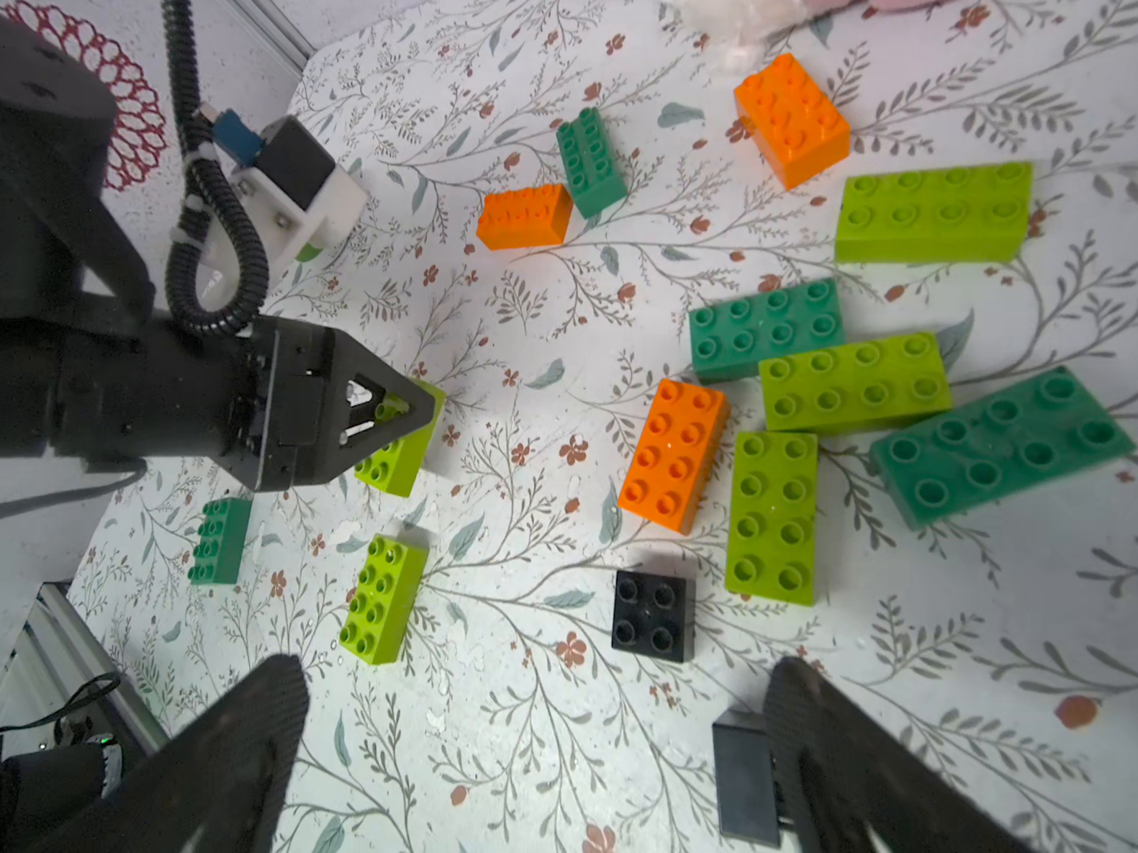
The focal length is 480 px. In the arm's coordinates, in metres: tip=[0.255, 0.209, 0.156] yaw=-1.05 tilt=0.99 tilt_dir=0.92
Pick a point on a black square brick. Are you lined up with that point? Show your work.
Black square brick: pixel (652, 616)
Where the gripper would land if lowered vertically: (711, 665)
Gap right in the picture: about -0.018 m
Gap up in the picture: about 0.019 m
Picture right, in the arm's axes = (cos(yaw), sin(yaw)) = (cos(-1.05), sin(-1.05)) = (0.498, -0.867)
Picture up, in the arm's axes = (-sin(yaw), cos(yaw)) = (0.867, 0.498)
Move = gap right * picture right + gap up * picture up = -0.018 * (0.498, -0.867) + 0.019 * (0.867, 0.498) = (0.008, 0.025) m
Goal = tip + move = (0.255, 0.209) + (0.008, 0.025) = (0.263, 0.234) m
Distance to move = sqrt(0.008^2 + 0.025^2) = 0.026 m
Lined up (within 0.02 m)? 0.026 >= 0.02, so no
